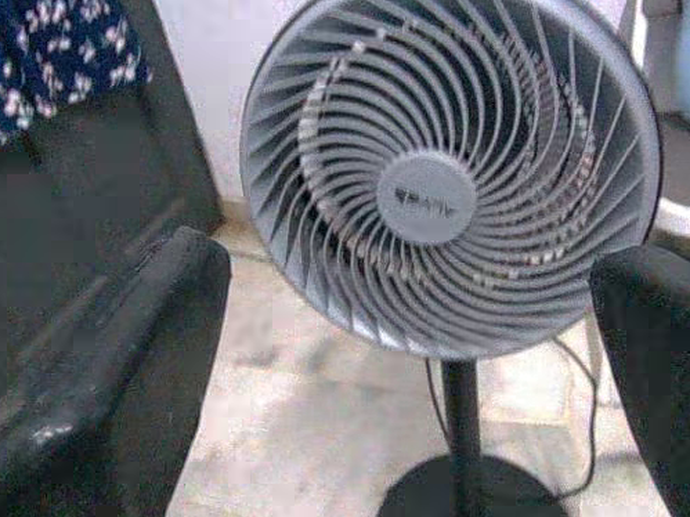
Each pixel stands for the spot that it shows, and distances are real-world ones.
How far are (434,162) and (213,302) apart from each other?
0.828 feet

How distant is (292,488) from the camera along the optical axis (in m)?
0.918

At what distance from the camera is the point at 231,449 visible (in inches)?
39.05

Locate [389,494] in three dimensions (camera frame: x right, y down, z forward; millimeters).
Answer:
(67, 355, 864)

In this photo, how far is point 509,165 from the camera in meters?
0.322

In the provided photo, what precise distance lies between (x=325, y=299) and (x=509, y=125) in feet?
0.572

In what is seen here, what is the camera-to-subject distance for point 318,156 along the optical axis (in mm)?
356

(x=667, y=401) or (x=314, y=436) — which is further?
(x=314, y=436)

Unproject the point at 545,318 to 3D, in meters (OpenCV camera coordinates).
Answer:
(0.125, 0.037, 0.350)

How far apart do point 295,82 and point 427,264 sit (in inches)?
5.59

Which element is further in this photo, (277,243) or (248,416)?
(248,416)

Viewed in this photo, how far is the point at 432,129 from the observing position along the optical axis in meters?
0.329

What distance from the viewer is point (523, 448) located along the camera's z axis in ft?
2.937

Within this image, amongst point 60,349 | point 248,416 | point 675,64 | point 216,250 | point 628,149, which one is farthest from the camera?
point 248,416

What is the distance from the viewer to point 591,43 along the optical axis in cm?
28.2

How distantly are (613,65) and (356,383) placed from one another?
83.9 centimetres

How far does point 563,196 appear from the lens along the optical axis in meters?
0.320

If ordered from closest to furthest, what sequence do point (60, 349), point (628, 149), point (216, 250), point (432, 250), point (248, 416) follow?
point (60, 349) < point (216, 250) < point (628, 149) < point (432, 250) < point (248, 416)

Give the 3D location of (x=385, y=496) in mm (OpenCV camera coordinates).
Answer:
(61, 361, 870)

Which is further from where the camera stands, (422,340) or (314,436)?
(314,436)

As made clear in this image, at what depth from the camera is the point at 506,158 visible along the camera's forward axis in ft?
1.052

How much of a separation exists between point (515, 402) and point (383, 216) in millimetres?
708

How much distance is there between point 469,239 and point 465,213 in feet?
0.063
